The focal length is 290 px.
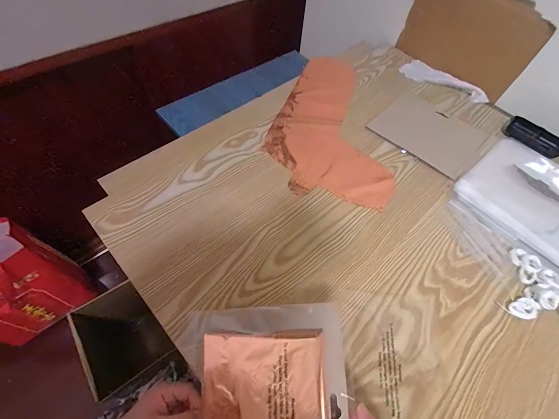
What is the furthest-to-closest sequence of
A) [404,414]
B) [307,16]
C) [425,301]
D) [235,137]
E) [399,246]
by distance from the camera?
[307,16]
[235,137]
[399,246]
[425,301]
[404,414]

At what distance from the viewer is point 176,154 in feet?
1.697

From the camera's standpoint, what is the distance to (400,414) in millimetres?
329

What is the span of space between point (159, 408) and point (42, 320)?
0.974 metres

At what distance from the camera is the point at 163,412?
1.030 ft

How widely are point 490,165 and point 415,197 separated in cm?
18.4

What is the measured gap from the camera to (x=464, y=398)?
0.343 metres

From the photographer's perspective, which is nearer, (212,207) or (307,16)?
(212,207)

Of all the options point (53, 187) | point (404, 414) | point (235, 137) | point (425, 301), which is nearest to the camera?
point (404, 414)

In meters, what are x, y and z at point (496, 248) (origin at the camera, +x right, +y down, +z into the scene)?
(0.341, 0.062, 0.454)

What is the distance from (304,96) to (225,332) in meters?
0.517

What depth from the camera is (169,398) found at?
0.321 metres

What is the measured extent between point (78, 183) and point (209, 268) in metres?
0.654

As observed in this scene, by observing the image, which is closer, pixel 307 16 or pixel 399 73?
pixel 399 73

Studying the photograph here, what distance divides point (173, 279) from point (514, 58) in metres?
0.792

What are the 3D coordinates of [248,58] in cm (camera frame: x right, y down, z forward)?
(-10.8, -53.6, 102.6)

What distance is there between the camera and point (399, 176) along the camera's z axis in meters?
0.525

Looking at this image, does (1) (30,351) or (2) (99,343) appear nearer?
(2) (99,343)

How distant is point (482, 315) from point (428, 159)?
0.970ft

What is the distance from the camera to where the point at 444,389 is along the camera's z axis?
346 mm

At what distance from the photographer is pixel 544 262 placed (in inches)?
17.11

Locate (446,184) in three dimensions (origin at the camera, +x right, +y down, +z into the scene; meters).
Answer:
(0.302, -0.045, 0.524)

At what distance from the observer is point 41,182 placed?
74.2cm
